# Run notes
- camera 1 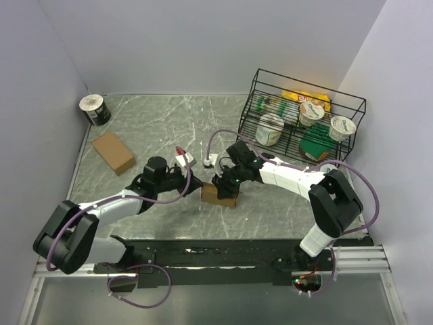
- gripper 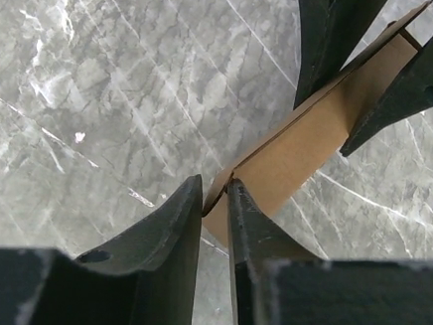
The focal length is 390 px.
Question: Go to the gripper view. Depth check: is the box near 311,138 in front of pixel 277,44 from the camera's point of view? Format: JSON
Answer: {"estimate": true}

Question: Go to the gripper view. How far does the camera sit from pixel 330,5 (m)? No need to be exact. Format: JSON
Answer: {"estimate_m": 0.13}

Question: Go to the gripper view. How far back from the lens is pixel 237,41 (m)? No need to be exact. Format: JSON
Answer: {"estimate_m": 0.27}

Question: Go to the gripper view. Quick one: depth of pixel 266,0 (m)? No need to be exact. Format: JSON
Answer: {"estimate_m": 0.28}

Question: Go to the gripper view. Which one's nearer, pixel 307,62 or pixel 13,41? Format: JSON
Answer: {"estimate": "pixel 307,62"}

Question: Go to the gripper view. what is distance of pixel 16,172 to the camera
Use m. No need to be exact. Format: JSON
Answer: {"estimate_m": 0.22}

